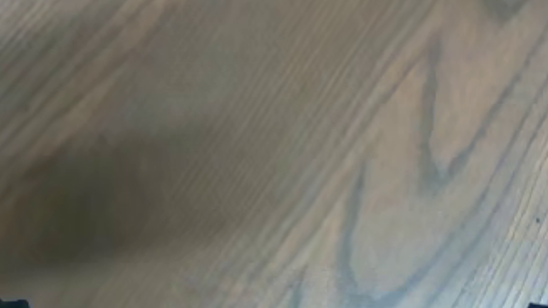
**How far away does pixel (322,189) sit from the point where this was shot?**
Approximately 14.5 inches.

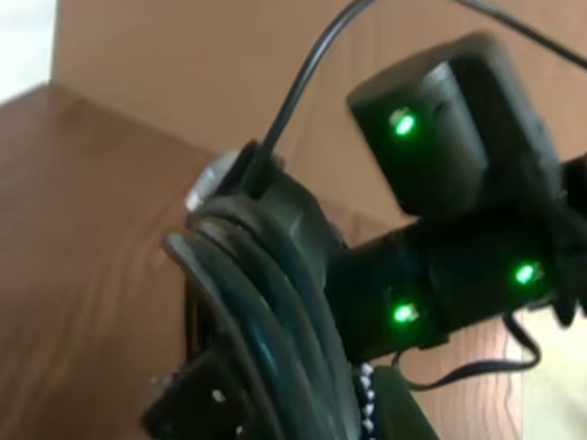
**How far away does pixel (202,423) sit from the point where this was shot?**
Approximately 11.9 inches.

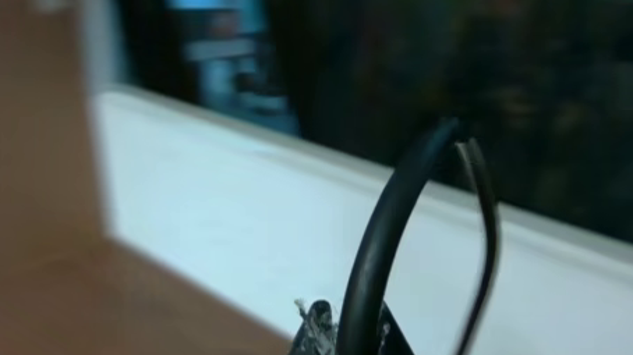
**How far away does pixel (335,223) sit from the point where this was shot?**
Approximately 28.6 inches.

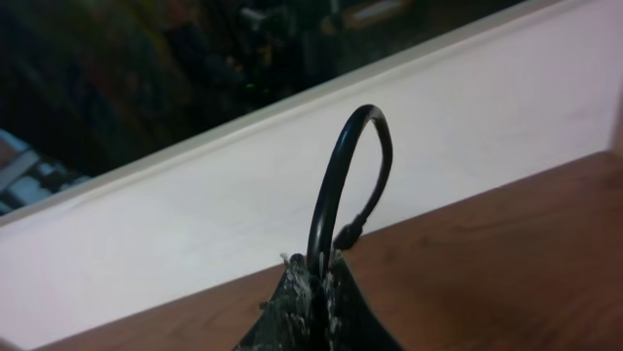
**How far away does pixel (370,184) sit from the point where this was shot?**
Approximately 28.5 inches.

